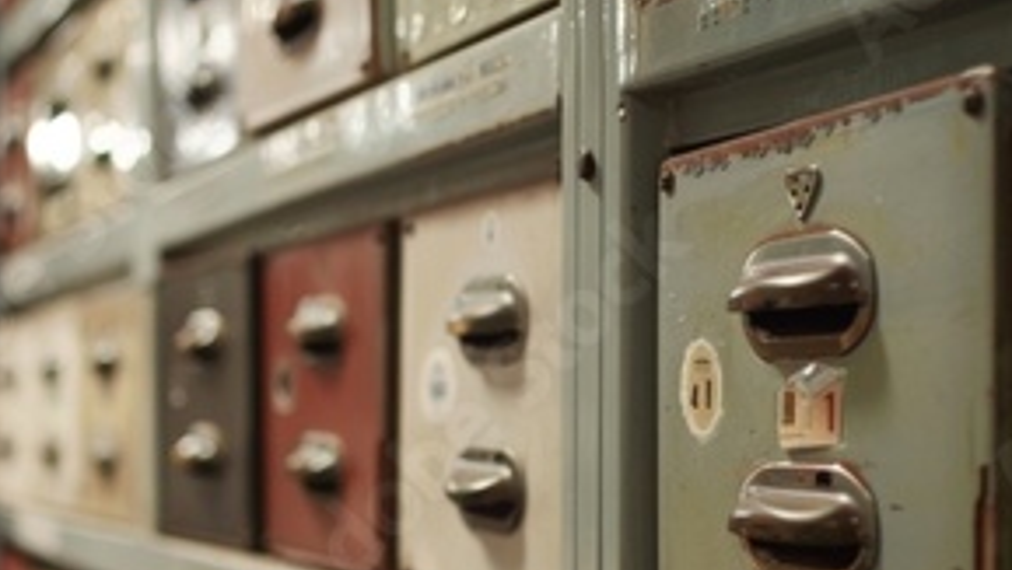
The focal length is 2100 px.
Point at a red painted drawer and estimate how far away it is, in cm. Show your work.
Location: (327, 403)
Edges: (330, 239), (330, 568)
Size in the image = 568 − 239 = 329 px
Real size ≈ 25.3 cm
Distance = focal length × real size / size in the image = 2100 × 25.3 / 329 = 161.5 cm
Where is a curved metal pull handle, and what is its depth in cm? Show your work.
Location: (807, 526)
Edges: (737, 498), (873, 550)
Size in the image = √((873 − 737)² + (550 − 498)²) = 146 px
Real size ≈ 7.3 cm
Distance = focal length × real size / size in the image = 2100 × 7.3 / 146 = 105.0 cm
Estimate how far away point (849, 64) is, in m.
1.078
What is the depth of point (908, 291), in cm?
101.2
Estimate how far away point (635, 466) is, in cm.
120.3
